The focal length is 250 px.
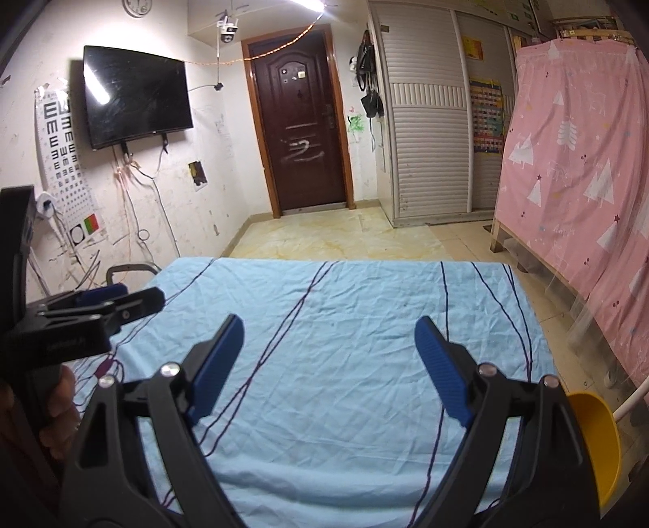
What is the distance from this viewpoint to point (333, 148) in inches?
96.12

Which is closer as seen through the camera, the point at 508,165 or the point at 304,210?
the point at 508,165

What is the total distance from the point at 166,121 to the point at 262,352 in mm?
1588

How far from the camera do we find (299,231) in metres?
2.311

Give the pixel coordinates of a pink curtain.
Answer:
[575, 142]

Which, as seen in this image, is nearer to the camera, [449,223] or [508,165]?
[508,165]

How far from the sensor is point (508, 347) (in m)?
0.180

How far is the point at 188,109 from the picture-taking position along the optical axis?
1.342 meters

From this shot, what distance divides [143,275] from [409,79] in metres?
2.186

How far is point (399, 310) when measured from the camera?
10.08 inches

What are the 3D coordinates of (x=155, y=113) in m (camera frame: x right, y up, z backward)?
(-1.006, 0.828, -1.010)

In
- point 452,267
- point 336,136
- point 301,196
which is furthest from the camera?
point 301,196

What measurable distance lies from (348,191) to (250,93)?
1481mm

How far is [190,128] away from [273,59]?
1235 mm

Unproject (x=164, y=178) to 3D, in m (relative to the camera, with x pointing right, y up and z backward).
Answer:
(-1.015, 0.481, -1.250)

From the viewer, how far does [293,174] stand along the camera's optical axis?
8.373 feet

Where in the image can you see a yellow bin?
(600, 442)

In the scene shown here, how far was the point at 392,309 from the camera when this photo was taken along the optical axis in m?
0.259

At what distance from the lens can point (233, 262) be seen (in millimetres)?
395
